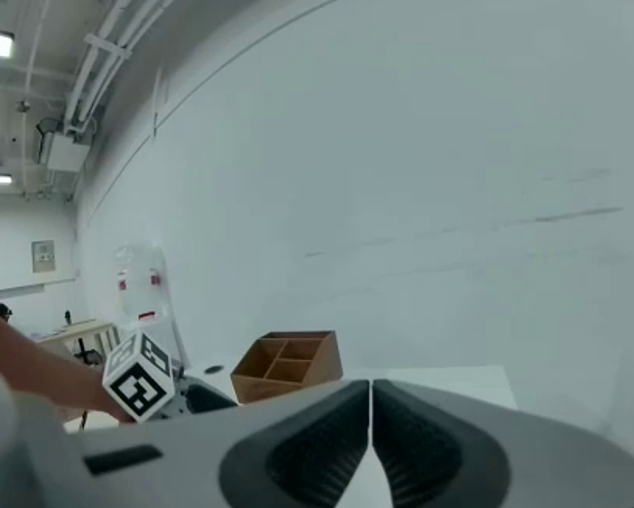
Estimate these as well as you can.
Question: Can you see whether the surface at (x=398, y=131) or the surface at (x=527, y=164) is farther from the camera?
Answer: The surface at (x=398, y=131).

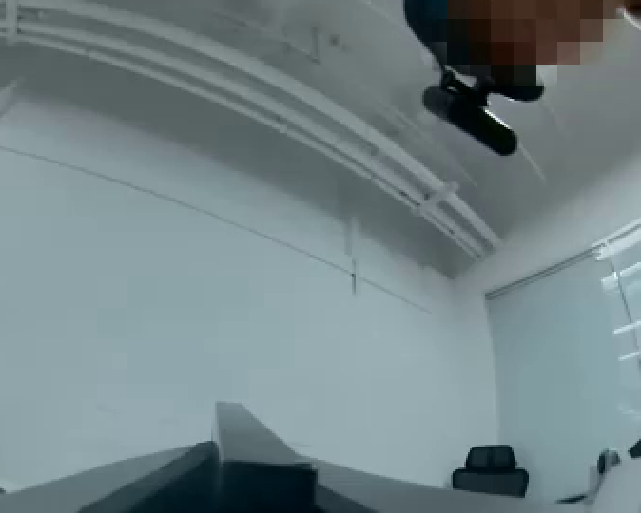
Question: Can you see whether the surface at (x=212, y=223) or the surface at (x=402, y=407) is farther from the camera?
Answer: The surface at (x=402, y=407).

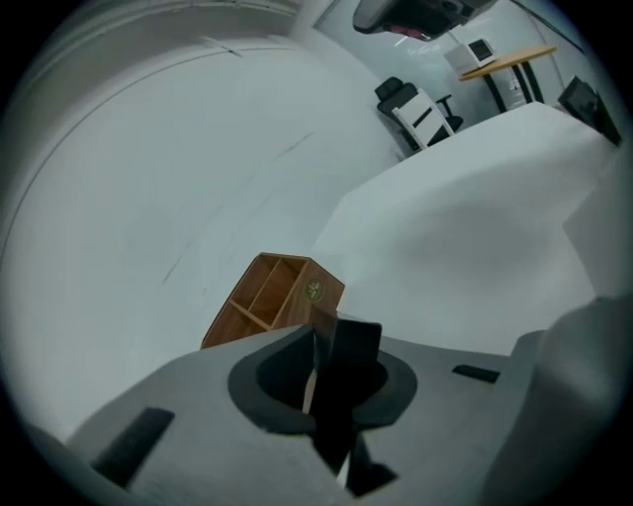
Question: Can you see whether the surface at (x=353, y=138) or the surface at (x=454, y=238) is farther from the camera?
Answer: The surface at (x=353, y=138).

